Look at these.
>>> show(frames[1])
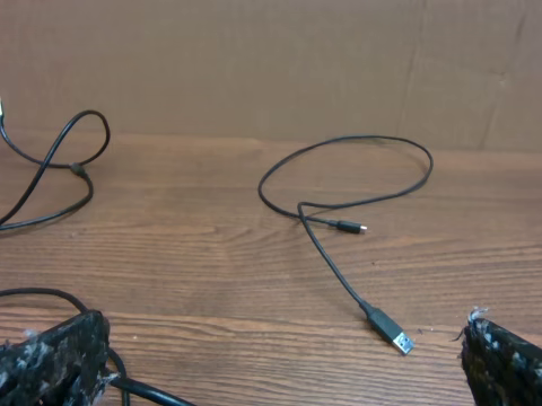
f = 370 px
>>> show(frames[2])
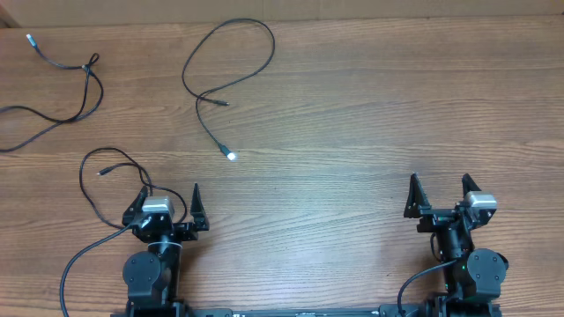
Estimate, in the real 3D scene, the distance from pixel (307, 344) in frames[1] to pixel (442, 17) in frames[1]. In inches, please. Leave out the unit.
19.1
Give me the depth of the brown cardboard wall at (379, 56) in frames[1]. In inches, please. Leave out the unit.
21.2
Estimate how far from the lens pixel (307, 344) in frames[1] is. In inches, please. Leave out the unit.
10.9
